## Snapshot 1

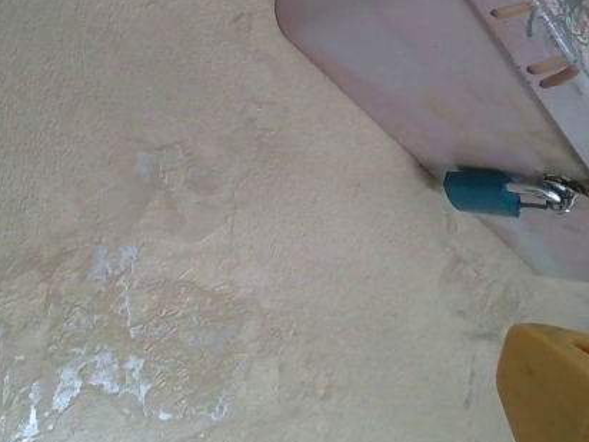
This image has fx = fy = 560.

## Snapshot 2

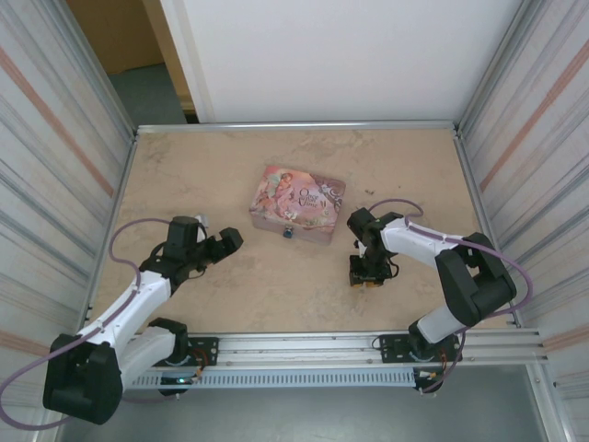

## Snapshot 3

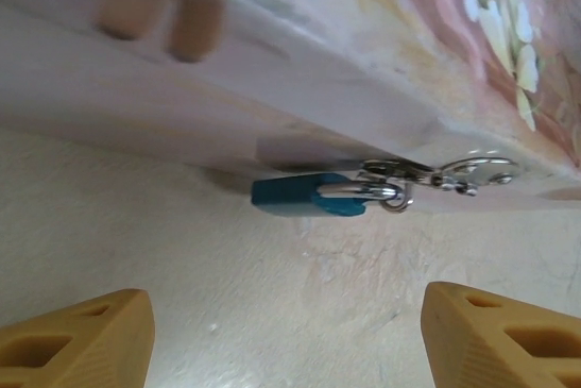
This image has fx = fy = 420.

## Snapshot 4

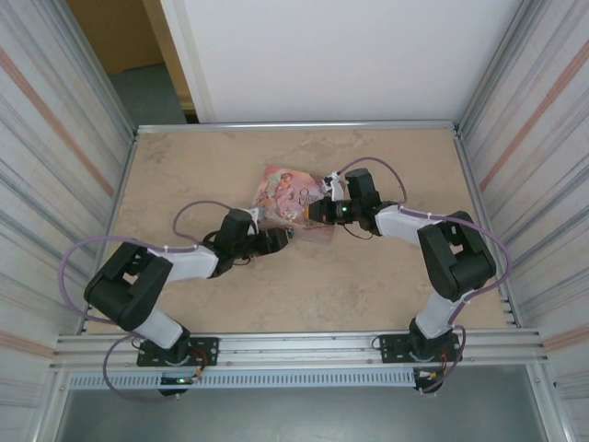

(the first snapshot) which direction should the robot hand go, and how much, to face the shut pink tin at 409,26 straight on 5.6 cm to the right and 3.2 cm up, roughly.
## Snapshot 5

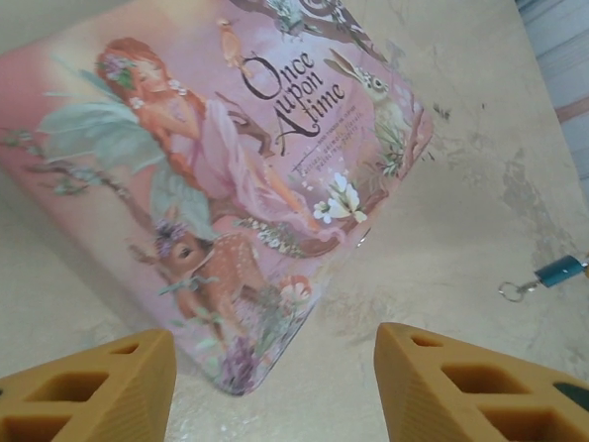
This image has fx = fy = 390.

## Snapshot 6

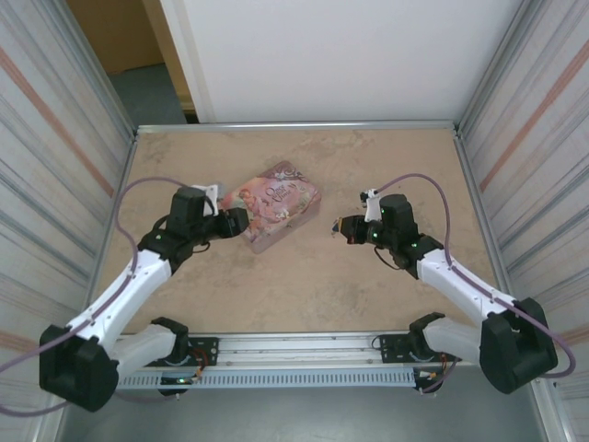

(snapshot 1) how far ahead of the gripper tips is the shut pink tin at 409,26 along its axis 9.8 cm ahead.
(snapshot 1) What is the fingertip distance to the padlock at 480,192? Distance is 17.2 cm.
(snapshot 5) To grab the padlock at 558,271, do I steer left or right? The answer is right.
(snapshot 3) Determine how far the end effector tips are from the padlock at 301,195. About 2.9 cm from the padlock at 301,195.
